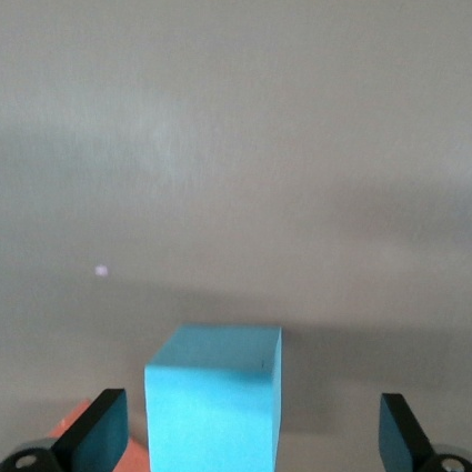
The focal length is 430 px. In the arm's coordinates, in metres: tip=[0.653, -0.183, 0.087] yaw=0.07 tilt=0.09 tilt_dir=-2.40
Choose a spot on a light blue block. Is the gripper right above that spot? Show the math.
Light blue block: at (214, 403)
Spot straight below the gripper: (265, 372)
Error right in the picture: about -0.024 m
Error up in the picture: about -0.015 m
Picture right, in the arm's axes = (cos(yaw), sin(yaw)) = (cos(0.07), sin(0.07)) = (0.998, 0.070)
Picture up, in the arm's axes = (-sin(yaw), cos(yaw)) = (-0.070, 0.998)
Move = error right * picture right + error up * picture up = -0.024 * (0.998, 0.070) + (-0.015) * (-0.070, 0.998) = (-0.023, -0.017) m
New position = tip + move = (0.653, -0.183) + (-0.023, -0.017) = (0.630, -0.200) m
Distance to move = sqrt((-0.023)^2 + (-0.017)^2) = 0.029 m
Lined up (within 0.02 m)? 0.029 >= 0.02, so no
